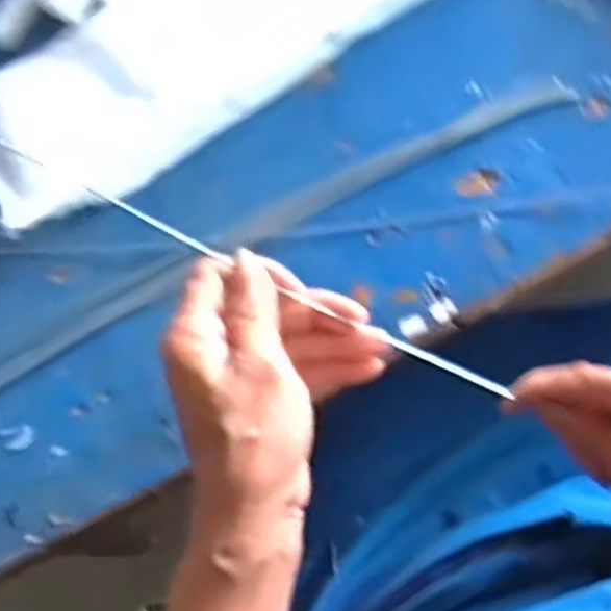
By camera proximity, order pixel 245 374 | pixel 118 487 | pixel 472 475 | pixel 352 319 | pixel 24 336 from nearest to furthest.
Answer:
pixel 245 374 → pixel 352 319 → pixel 118 487 → pixel 24 336 → pixel 472 475

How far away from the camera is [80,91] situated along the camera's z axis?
0.448 meters

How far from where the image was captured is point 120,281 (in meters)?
0.438

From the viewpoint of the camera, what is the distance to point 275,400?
286 millimetres

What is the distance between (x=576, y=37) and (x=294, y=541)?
333mm

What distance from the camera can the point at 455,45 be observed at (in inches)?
17.76

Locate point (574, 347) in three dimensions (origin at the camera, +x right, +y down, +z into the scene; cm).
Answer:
(20.7, 3.2, 56.1)

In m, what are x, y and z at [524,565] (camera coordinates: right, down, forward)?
(0.108, 0.128, 0.354)

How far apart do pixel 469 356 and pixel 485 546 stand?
222 mm

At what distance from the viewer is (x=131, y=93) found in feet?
1.469

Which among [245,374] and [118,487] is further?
[118,487]

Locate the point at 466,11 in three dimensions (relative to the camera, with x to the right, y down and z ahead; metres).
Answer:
(0.098, -0.175, 0.455)

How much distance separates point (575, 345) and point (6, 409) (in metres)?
0.396

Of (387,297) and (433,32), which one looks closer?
(387,297)

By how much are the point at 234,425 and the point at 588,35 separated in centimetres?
32.4

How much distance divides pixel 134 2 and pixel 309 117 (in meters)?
0.120

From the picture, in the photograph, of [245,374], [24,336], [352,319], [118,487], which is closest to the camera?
[245,374]

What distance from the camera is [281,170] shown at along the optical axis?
441mm

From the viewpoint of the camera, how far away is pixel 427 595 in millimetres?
371

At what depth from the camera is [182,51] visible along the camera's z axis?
1.489 feet

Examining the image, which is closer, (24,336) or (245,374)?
(245,374)

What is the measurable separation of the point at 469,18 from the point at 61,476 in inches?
13.66

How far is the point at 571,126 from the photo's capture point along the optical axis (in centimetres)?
42.3
